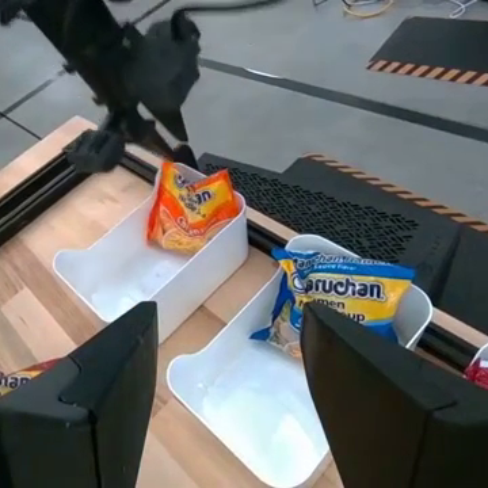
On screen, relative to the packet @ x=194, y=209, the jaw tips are lower.
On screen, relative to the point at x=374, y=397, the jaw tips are higher.
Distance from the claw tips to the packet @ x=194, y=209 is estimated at 389 mm.
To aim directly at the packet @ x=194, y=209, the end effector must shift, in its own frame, down.
